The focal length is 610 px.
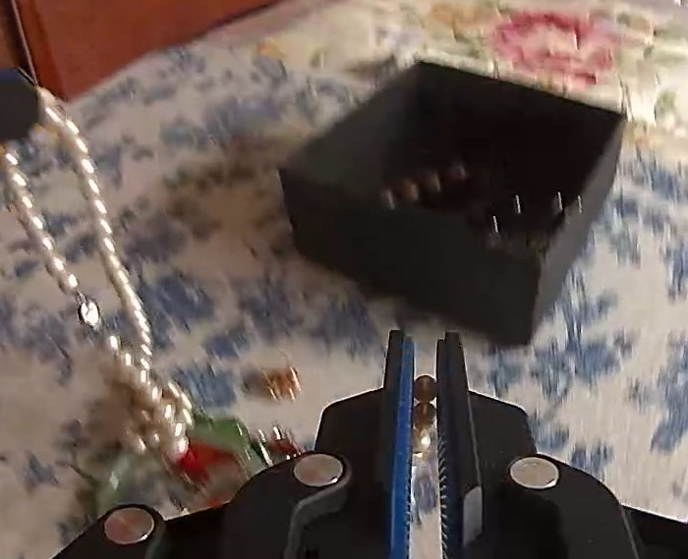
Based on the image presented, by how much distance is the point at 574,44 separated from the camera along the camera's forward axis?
1.061 m

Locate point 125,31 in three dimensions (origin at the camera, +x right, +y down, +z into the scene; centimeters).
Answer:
(-42.4, -44.7, 101.9)

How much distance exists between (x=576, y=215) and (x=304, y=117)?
22.3cm

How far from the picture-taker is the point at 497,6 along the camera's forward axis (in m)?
1.203

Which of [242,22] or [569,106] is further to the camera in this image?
[242,22]

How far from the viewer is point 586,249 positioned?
288 millimetres

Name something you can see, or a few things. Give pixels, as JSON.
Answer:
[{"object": "tan bead necklace", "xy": [424, 410]}]

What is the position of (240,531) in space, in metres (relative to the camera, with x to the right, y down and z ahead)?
(-0.014, 0.032, 0.071)

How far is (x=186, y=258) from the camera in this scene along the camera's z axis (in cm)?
31.6

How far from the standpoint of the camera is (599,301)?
26.6 cm

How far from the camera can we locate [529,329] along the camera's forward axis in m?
0.240

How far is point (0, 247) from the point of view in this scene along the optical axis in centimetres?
33.8

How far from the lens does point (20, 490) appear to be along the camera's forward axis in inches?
8.84

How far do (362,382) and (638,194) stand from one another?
0.193m

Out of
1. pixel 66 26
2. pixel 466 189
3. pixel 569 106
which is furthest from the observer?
pixel 66 26

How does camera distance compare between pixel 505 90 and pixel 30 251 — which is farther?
pixel 30 251

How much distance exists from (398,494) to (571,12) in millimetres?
1329

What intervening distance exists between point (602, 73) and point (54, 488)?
3.460ft
